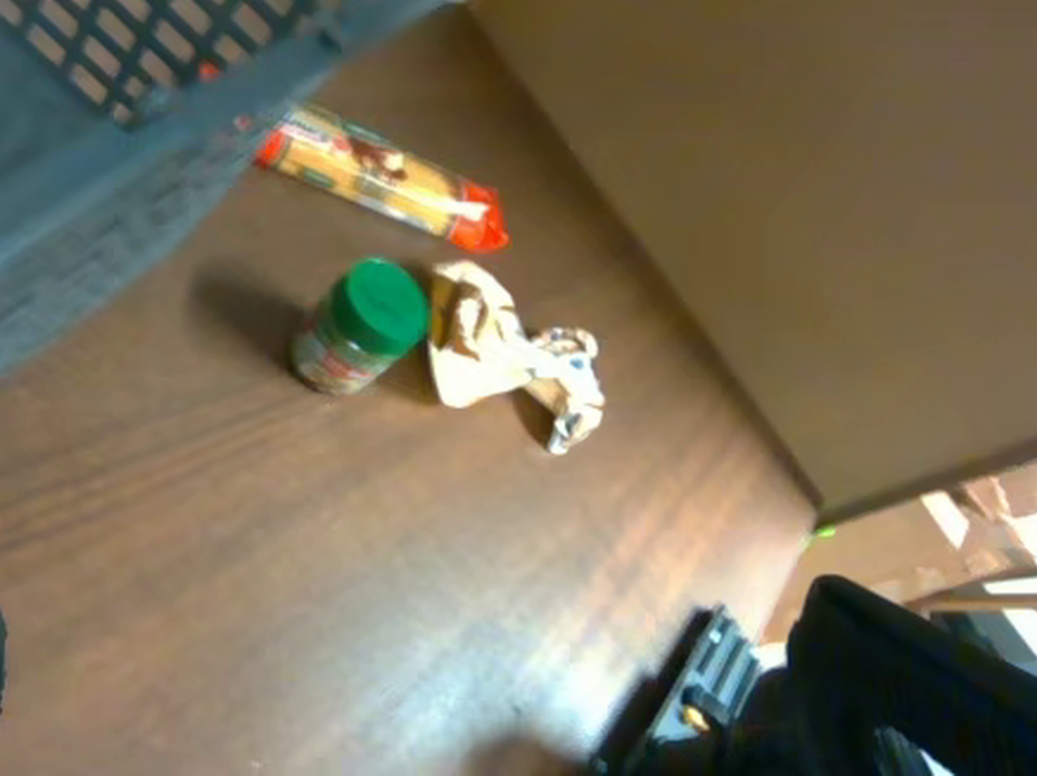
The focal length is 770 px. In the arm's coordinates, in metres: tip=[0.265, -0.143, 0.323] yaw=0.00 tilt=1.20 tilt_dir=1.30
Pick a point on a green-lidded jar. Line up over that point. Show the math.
Green-lidded jar: pixel (366, 323)
Spot straight below the gripper: below the picture
Offset right in the picture ≈ 0.135 m
Offset up in the picture ≈ 0.286 m
Picture right, in the arm's axes = (cos(yaw), sin(yaw)) = (cos(0.00), sin(0.00)) = (1.000, 0.000)
Picture up, in the arm's axes = (-sin(yaw), cos(yaw)) = (0.000, 1.000)
Move = offset right × picture right + offset up × picture up = 0.135 × (1.000, 0.000) + 0.286 × (0.000, 1.000) = (0.135, 0.286) m
Goal = tip + move = (0.265, -0.143) + (0.135, 0.286) = (0.400, 0.143) m
Length of the move = √(0.135² + 0.286²) = 0.316 m
Lined up to begin with (within 0.02 m)? 0.316 ≥ 0.02, so no
